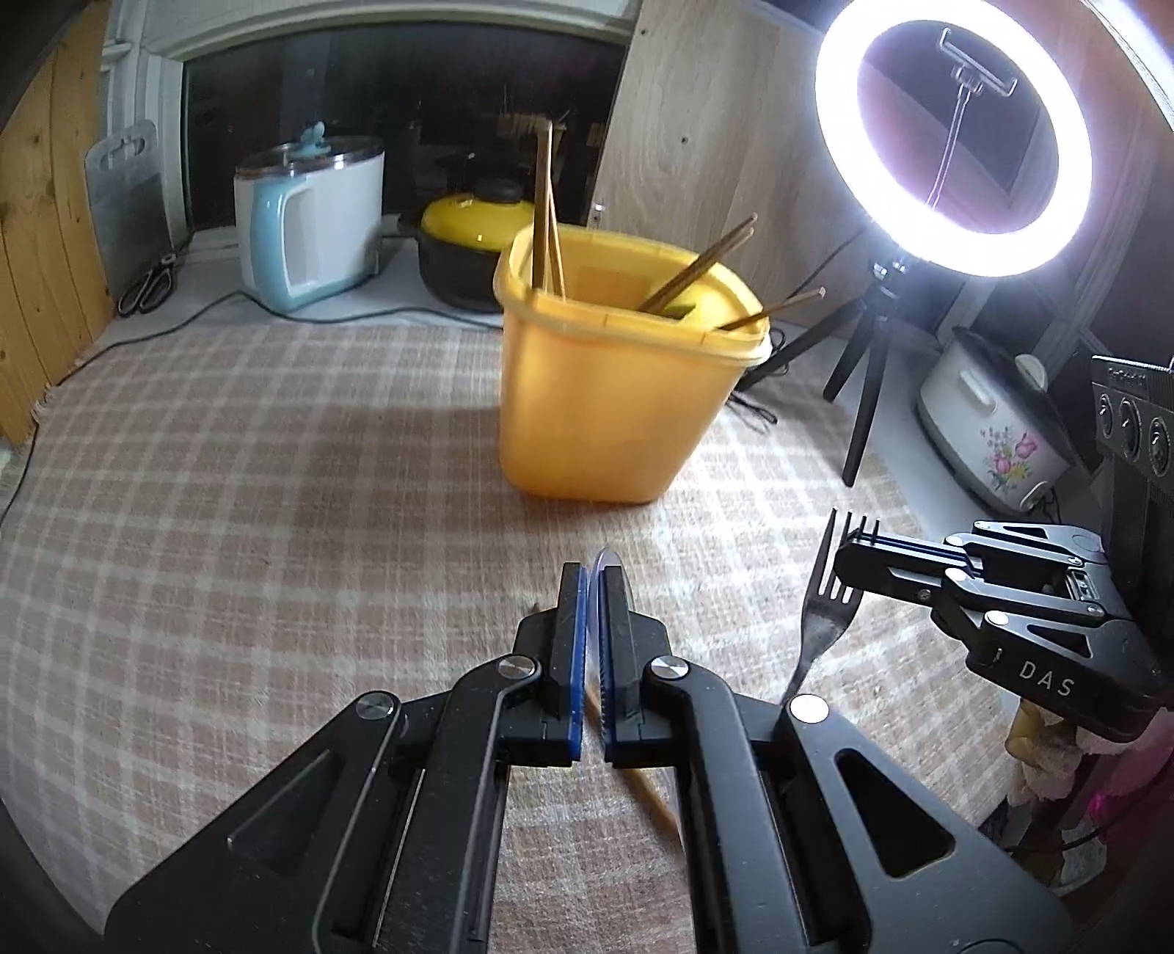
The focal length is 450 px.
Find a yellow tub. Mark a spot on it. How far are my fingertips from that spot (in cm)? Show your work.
Where the fingertips would meet: at (587, 582), depth ≈ 13.1 cm
Yellow tub: at (610, 381), depth ≈ 21.0 cm
Forward = object depth - fingertip depth = 21.0 - 13.1 = 7.9 cm
Right of the fingertips ≈ 1.1 cm
Down from the fingertips ≈ -7.3 cm
Distance = √(forward² + right² + down²) = √(7.9² + 1.1² + (-7.3)²) = 10.8 cm
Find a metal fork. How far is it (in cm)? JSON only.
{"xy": [825, 602], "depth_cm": 15.6}
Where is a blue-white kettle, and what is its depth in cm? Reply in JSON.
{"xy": [308, 221], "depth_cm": 30.9}
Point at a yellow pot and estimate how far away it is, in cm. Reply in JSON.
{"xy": [469, 242], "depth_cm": 35.8}
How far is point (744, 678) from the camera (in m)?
0.232
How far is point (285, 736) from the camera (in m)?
0.151
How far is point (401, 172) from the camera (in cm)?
47.2
